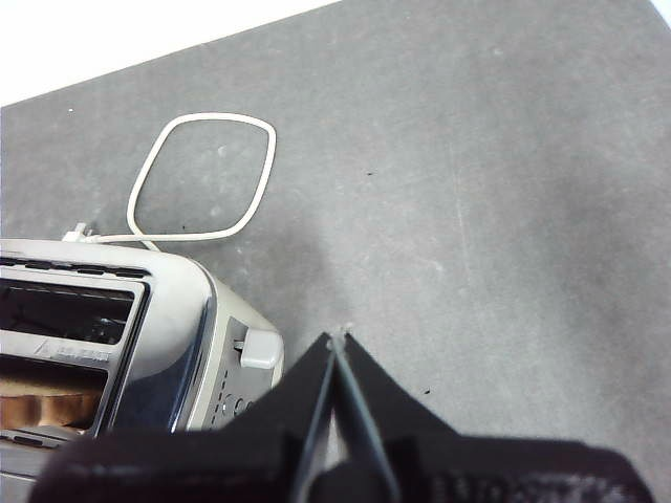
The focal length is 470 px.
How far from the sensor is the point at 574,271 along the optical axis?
46.0 centimetres

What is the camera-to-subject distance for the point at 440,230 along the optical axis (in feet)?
1.650

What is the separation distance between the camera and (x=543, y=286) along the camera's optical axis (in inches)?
18.08

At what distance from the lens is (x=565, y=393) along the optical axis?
41.9cm

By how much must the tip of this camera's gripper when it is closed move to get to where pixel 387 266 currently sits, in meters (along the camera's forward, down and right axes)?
(0.364, -0.008, 0.046)

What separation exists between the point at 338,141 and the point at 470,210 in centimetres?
18.2

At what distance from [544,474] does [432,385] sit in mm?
404

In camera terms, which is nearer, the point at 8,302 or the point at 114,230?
the point at 8,302

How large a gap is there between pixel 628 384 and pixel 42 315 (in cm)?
49.4

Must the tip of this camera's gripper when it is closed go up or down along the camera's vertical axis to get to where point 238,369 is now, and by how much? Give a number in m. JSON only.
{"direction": "down", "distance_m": 0.063}

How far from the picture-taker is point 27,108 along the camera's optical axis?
2.291 ft

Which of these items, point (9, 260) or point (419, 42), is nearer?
point (9, 260)

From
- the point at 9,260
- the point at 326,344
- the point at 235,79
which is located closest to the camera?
the point at 326,344

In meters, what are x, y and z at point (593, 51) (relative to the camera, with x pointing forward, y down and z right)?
(0.558, -0.233, 0.294)

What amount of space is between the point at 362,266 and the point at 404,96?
0.752 feet

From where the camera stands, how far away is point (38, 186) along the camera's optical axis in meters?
0.634

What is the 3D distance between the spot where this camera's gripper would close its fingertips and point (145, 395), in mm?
210

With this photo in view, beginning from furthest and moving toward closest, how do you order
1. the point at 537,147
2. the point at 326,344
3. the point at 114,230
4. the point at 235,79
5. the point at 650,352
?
the point at 235,79, the point at 114,230, the point at 537,147, the point at 650,352, the point at 326,344

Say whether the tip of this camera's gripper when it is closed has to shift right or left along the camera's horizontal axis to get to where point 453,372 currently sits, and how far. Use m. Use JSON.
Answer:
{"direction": "right", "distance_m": 0.103}

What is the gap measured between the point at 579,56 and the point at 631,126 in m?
0.112

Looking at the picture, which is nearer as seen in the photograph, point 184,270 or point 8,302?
point 184,270

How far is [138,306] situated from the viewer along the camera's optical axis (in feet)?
1.041

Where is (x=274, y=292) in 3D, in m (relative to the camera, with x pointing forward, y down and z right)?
(0.508, 0.046, -0.075)

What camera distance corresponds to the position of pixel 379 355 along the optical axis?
461 mm

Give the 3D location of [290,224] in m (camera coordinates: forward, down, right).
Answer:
(0.540, -0.029, -0.060)

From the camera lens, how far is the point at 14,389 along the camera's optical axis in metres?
0.299

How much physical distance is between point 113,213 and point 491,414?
491 mm
